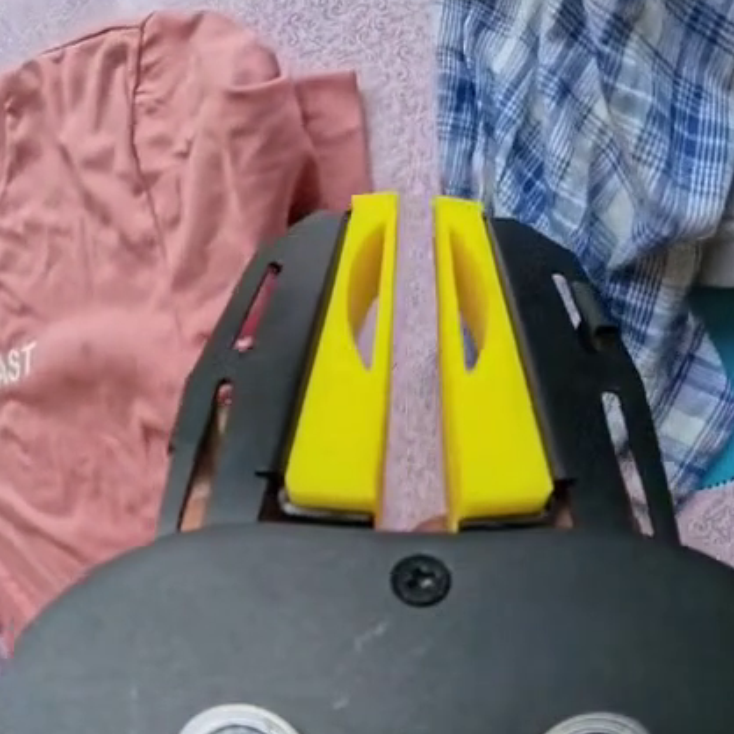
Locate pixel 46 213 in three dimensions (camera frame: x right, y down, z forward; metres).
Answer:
(-0.196, -0.077, 0.256)

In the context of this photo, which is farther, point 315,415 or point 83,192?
point 83,192

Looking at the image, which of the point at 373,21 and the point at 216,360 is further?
the point at 373,21

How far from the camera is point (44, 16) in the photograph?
0.23 meters

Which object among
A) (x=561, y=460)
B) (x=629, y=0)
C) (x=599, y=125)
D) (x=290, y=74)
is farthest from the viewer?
(x=290, y=74)

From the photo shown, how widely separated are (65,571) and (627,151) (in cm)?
41.3

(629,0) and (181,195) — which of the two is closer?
(629,0)

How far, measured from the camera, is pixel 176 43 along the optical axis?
0.648 feet

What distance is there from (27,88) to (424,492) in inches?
12.60

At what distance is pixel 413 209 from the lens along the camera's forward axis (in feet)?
0.62

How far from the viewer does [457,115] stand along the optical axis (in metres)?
0.16

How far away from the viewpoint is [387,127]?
18.2 cm

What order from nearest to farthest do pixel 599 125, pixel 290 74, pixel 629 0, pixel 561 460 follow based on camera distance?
1. pixel 561 460
2. pixel 629 0
3. pixel 599 125
4. pixel 290 74

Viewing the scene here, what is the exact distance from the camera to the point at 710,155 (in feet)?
0.36

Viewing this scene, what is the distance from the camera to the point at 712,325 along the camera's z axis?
163mm

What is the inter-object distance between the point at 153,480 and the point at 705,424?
0.26m

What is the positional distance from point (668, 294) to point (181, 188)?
21.1cm

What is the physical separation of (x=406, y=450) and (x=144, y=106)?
20.7 centimetres

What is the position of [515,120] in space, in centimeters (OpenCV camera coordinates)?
(5.1, -8.1, 14.6)

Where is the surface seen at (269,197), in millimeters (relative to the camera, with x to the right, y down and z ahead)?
(-39, -64, 183)

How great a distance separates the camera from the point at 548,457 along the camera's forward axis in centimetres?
6.9

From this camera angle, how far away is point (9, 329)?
282 mm
